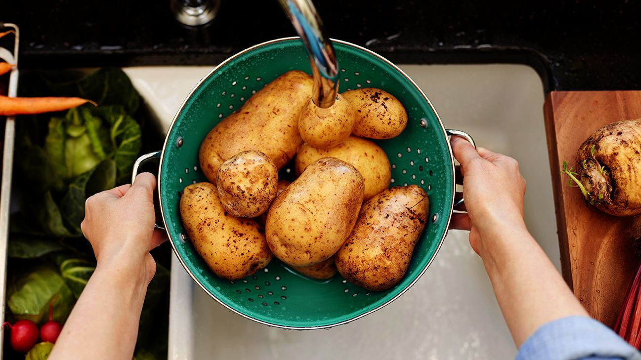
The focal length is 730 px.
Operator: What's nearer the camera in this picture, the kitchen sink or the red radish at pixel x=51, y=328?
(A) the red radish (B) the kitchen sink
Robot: (A)
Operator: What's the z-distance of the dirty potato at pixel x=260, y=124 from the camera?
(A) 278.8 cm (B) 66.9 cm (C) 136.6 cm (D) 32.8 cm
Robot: (B)
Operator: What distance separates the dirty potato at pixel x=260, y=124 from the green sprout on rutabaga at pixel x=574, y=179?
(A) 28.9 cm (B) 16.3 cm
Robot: (A)
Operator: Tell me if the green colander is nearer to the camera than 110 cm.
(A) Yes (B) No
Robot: (A)
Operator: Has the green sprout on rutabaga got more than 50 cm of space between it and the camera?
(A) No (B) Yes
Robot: (B)
